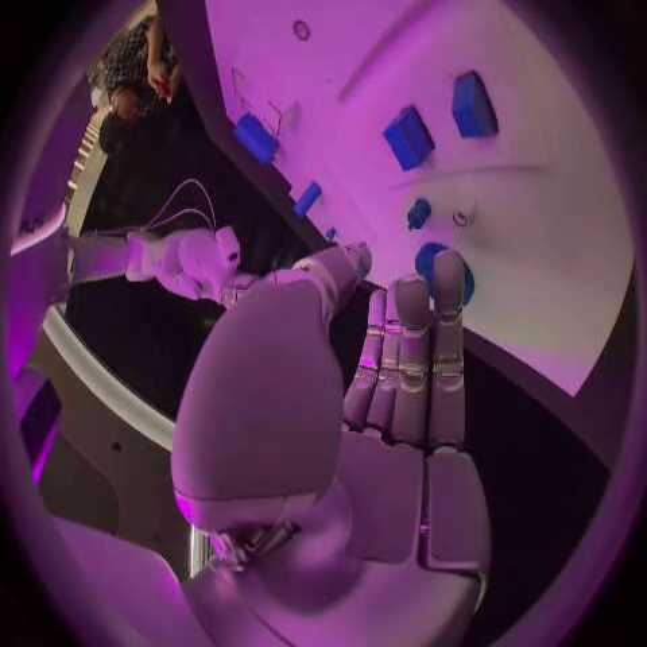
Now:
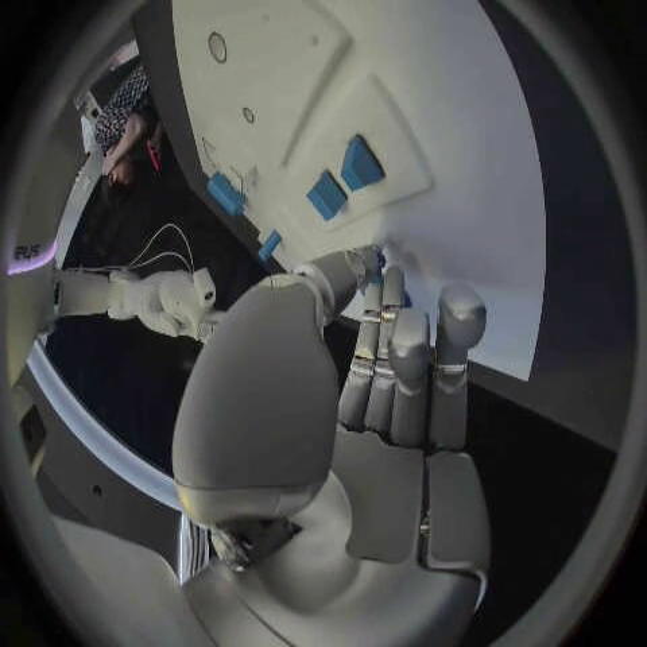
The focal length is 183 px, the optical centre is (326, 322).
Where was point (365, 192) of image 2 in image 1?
[464, 146]
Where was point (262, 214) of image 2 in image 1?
[298, 164]
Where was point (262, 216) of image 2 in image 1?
[298, 166]
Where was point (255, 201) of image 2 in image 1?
[291, 148]
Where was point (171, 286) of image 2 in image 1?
[192, 246]
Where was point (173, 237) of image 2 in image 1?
[194, 194]
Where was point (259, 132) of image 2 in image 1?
[312, 55]
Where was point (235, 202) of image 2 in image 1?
[266, 149]
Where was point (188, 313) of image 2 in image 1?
[209, 275]
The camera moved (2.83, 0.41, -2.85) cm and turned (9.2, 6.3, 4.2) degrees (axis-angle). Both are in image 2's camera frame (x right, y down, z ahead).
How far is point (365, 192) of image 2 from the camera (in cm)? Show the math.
Same point in image 1: (464, 146)
Lens distortion: too large to triangulate
Depth by eye ≈ 10.2 cm
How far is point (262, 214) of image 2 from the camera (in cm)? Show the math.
Same point in image 1: (298, 164)
Lens distortion: too large to triangulate
Depth by eye ≈ 25.4 cm
